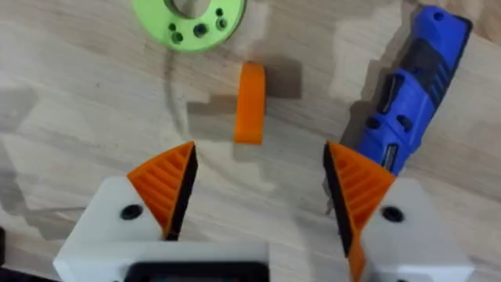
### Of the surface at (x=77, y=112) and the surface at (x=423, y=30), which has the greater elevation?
surface at (x=423, y=30)

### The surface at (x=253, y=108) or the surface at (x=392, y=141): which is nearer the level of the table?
surface at (x=392, y=141)

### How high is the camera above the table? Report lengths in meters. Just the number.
0.266

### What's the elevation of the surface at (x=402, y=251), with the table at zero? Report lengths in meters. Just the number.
0.213

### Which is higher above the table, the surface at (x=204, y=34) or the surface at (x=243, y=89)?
surface at (x=243, y=89)

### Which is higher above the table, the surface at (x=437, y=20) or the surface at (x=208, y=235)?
surface at (x=437, y=20)

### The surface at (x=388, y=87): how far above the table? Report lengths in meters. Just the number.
0.025

